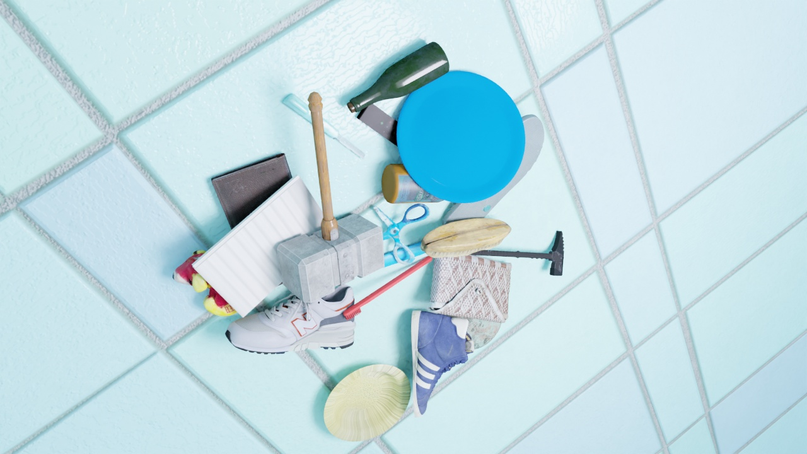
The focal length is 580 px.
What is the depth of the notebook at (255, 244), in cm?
92.5
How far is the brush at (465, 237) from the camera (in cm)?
107.2
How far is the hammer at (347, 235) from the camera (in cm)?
89.9
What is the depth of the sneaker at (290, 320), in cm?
100.3
